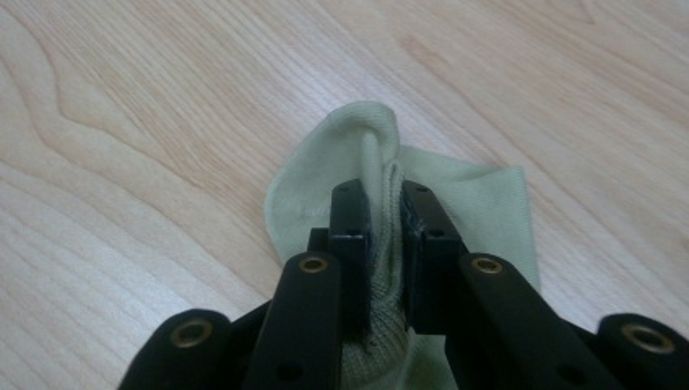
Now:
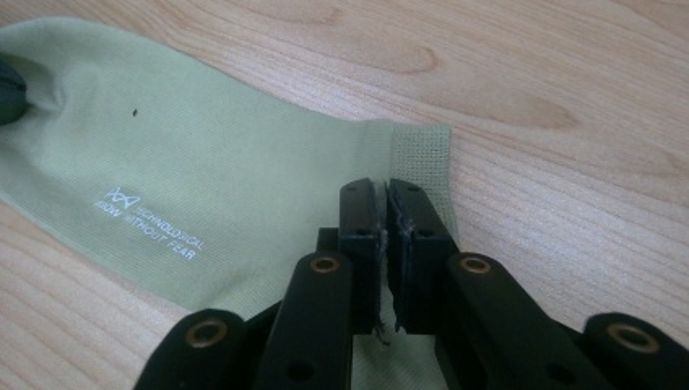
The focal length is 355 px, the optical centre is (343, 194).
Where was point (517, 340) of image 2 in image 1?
on the gripper
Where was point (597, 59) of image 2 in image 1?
out of view
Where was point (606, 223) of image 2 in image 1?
out of view
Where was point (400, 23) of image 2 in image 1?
out of view
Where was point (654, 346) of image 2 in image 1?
on the gripper
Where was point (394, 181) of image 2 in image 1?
moved
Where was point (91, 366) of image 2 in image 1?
out of view
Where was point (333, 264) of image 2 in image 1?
on the gripper
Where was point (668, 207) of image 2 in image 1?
out of view
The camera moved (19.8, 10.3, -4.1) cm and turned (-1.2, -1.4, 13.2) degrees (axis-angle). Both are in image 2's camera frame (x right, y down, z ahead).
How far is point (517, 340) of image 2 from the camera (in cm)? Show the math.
Match in image 1: it moves with the camera, so can't triangulate
Estimated depth ≈ 5.2 cm
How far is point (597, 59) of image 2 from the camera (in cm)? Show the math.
Match in image 1: out of view, so can't triangulate
Estimated depth ≈ 12.4 cm
